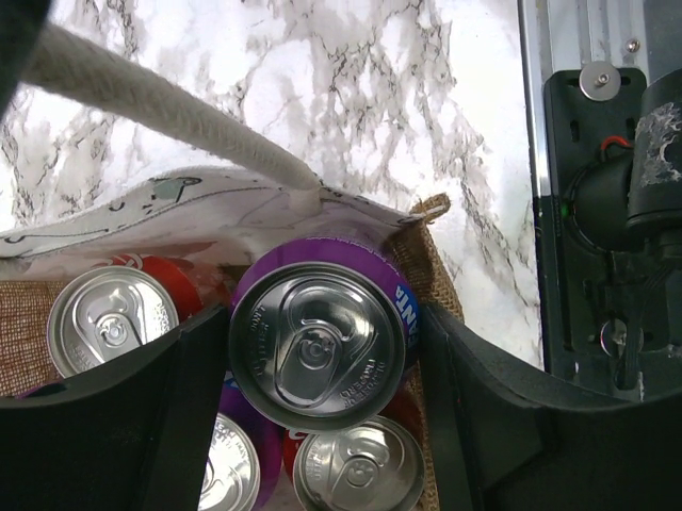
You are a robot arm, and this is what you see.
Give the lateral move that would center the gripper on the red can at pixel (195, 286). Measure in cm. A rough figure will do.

Just about 6 centimeters to the left.

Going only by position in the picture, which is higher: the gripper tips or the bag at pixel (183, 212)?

The bag at pixel (183, 212) is higher in the picture.

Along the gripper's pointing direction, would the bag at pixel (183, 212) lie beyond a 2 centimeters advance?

Yes

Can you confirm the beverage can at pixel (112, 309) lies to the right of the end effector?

No

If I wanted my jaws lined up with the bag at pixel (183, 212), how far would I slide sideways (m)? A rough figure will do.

Close to 0.06 meters to the left.

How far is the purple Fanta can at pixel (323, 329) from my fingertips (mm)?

Close to 24 millimeters.

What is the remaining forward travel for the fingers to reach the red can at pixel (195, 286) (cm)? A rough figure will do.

The red can at pixel (195, 286): 3 centimeters.

